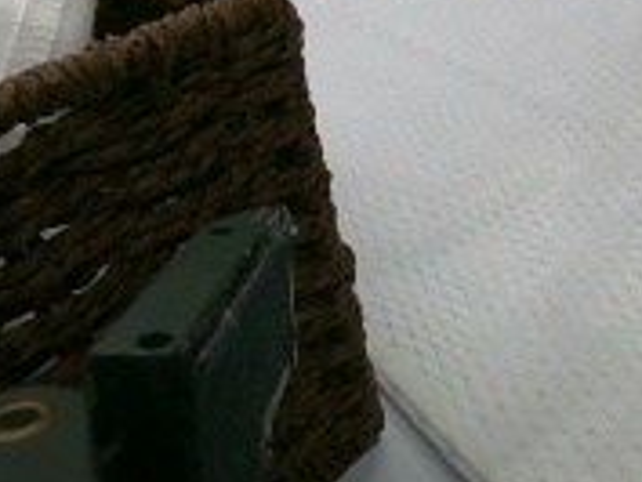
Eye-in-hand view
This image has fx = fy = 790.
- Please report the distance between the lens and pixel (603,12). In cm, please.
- 39.0 cm or so.
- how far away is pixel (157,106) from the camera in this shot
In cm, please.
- About 13.3 cm from the camera.
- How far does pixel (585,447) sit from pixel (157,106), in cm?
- They're about 13.5 cm apart.
